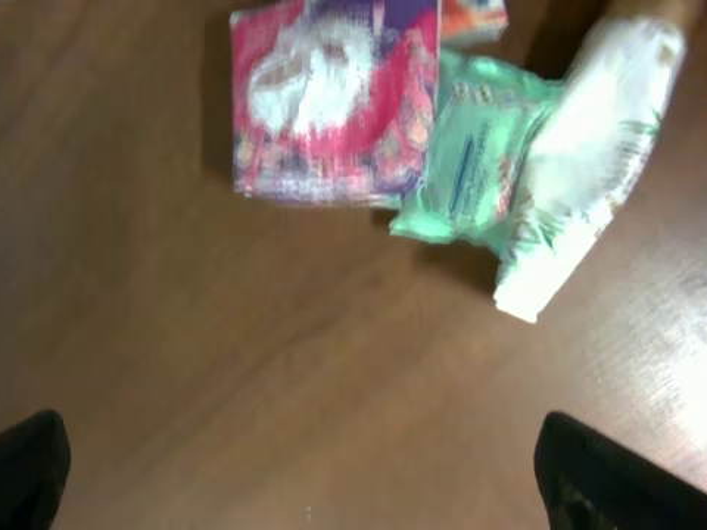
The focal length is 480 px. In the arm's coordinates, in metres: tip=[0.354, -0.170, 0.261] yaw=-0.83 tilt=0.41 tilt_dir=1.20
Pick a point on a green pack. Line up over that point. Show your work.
Green pack: pixel (497, 100)
Spot straight below the gripper: (366, 288)
Error right in the image ≈ 0.082 m
Error up in the image ≈ 0.125 m
Image right, in the arm's axes = (cos(yaw), sin(yaw)) = (cos(-0.83), sin(-0.83)) = (0.675, -0.738)
Image up, in the arm's axes = (-sin(yaw), cos(yaw)) = (0.738, 0.675)
Move = error right × image right + error up × image up = 0.082 × (0.675, -0.738) + 0.125 × (0.738, 0.675) = (0.148, 0.024) m
Target = tip + move = (0.354, -0.170) + (0.148, 0.024) = (0.502, -0.146) m
Distance to move = √(0.148² + 0.024²) = 0.150 m
Already lined up (within 0.02 m)? 0.150 ≥ 0.02, so no
